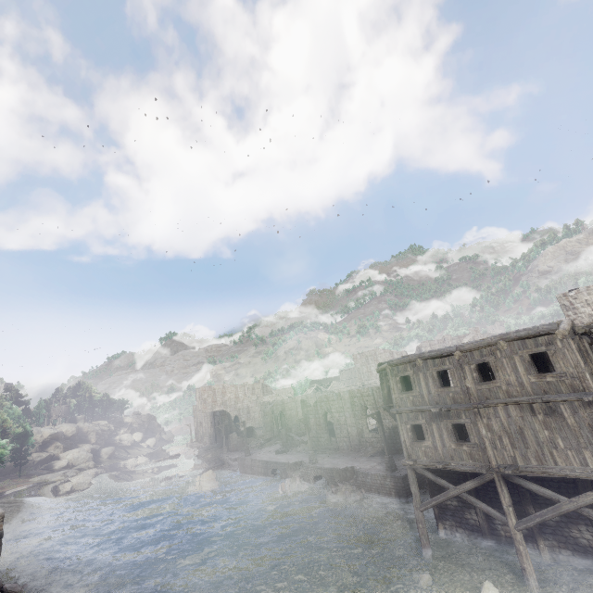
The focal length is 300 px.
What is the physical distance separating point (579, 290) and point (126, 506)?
175 feet

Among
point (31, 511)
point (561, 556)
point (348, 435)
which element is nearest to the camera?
point (561, 556)

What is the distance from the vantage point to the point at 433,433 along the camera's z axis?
16.4 meters

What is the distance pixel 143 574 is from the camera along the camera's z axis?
65.8 feet

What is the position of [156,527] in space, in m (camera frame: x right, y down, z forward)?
(-13.37, 22.01, 28.23)

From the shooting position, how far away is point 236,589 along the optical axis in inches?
658

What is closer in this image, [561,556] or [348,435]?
[561,556]

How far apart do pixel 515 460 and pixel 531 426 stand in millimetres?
1748

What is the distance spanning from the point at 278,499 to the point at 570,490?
23.5 meters

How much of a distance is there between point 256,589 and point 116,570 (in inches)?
480

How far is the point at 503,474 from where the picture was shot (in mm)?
13867

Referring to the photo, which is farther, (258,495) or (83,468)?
(83,468)

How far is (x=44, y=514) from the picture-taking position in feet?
119

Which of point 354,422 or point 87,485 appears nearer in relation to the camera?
point 354,422

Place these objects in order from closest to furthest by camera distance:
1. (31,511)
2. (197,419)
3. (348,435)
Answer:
(348,435)
(31,511)
(197,419)

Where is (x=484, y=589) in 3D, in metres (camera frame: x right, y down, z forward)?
(7.83, 12.24, 12.38)

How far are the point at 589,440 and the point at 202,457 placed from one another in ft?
176

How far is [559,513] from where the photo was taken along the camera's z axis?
1220 cm

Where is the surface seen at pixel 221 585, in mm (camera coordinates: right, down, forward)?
(-4363, 16883, 17344)

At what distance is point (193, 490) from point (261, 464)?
9.10m

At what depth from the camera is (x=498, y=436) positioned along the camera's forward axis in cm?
1405

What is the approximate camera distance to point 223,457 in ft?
163

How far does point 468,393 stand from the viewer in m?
15.2
